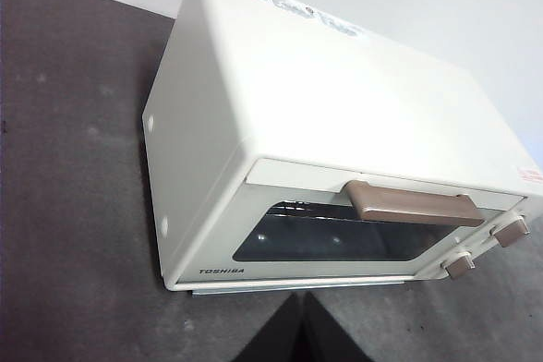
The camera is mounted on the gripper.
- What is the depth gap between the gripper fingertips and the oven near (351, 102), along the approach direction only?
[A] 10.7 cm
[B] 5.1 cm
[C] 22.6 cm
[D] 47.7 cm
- C
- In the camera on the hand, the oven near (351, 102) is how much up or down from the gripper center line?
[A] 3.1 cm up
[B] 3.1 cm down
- A
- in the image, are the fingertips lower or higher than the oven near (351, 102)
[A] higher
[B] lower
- B
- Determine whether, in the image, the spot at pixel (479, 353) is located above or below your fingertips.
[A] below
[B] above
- A
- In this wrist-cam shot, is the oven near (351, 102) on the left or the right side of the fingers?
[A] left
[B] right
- B
